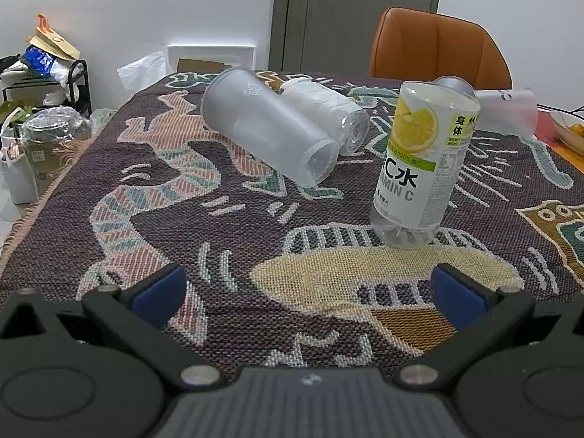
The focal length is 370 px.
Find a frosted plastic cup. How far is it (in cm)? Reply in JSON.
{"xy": [240, 106], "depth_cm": 37.6}
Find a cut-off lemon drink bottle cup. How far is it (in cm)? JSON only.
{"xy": [434, 117], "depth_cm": 23.6}
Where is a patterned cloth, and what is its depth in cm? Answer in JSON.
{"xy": [293, 280], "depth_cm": 25.6}
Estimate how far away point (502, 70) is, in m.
0.967
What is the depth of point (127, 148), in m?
0.381
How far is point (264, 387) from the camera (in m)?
0.056
